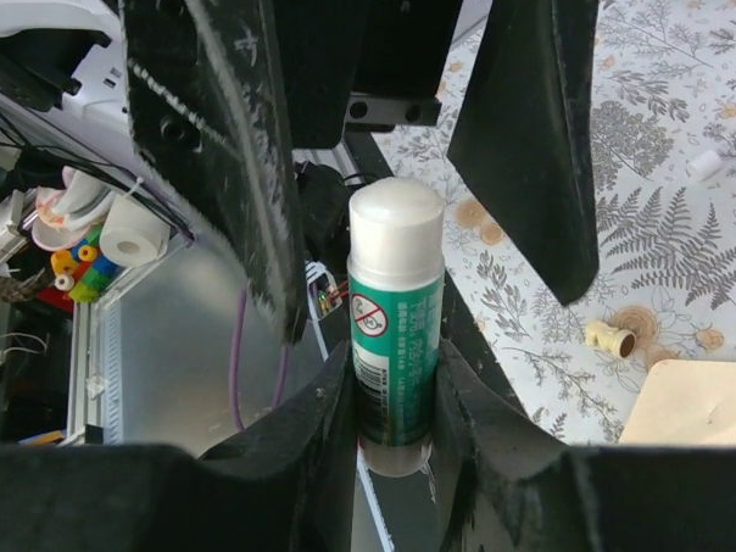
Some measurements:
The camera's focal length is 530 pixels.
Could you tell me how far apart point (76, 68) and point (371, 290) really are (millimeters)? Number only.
435

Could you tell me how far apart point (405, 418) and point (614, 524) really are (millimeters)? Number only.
88

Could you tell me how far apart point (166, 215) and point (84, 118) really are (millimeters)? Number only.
420

